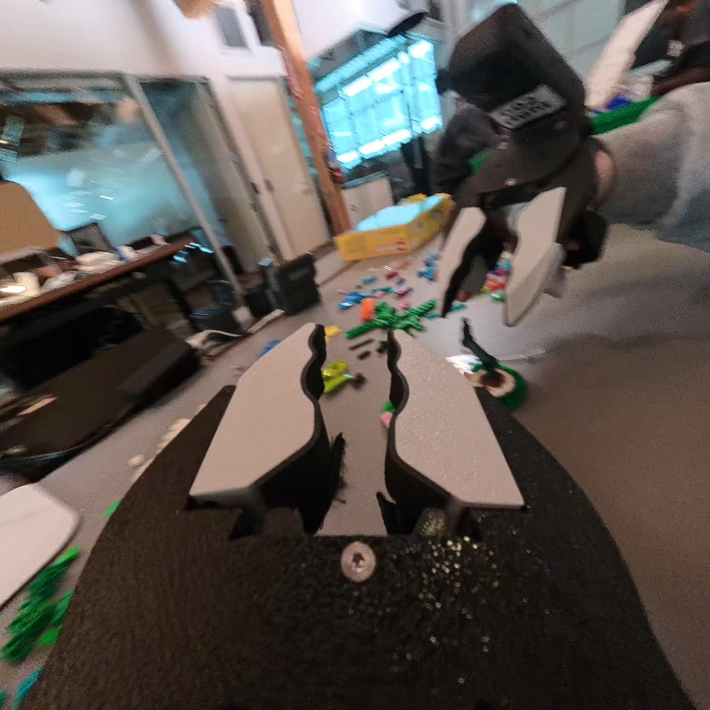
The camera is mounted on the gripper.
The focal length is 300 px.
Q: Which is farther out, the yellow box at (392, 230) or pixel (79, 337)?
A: pixel (79, 337)
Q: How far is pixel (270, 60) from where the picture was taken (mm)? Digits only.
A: 4226
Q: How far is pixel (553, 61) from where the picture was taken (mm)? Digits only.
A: 182
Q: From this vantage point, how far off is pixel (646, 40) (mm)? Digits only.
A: 1937
